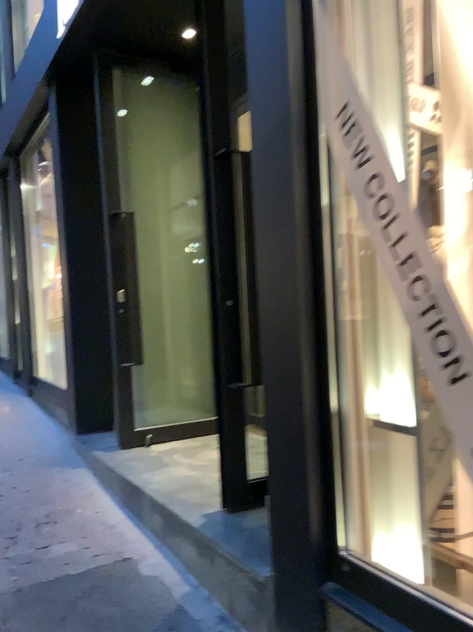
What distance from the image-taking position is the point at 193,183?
4.48m

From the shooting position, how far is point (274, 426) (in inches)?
74.5

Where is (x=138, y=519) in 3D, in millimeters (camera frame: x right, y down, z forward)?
(-487, 1010, 3063)

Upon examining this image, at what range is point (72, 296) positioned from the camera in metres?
4.65

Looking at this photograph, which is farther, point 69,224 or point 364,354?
point 69,224

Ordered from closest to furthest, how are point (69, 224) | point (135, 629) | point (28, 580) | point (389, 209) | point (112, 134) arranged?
point (389, 209) → point (135, 629) → point (28, 580) → point (112, 134) → point (69, 224)

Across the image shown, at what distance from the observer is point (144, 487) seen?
3.08 metres

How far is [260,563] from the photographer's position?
2.07 m

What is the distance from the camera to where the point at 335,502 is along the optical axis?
6.44ft

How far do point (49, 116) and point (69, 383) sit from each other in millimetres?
2160

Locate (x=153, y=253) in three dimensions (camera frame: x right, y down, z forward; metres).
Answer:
(-0.58, -0.44, 4.33)

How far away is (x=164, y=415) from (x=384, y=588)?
289 centimetres

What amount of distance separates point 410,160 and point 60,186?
124 inches

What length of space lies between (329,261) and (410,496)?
1.69 meters

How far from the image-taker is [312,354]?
1.87 m

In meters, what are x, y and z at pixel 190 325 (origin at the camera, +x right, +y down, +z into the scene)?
(-0.32, 0.07, 4.34)

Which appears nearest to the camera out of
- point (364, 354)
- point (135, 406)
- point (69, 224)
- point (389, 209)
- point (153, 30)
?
point (389, 209)

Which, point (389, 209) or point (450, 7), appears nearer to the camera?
point (389, 209)

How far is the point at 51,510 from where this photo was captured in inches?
130

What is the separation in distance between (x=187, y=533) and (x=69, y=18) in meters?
2.94

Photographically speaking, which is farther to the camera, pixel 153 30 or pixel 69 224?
pixel 69 224

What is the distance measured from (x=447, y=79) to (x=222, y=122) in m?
0.92

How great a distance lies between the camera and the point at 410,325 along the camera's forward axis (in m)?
1.49
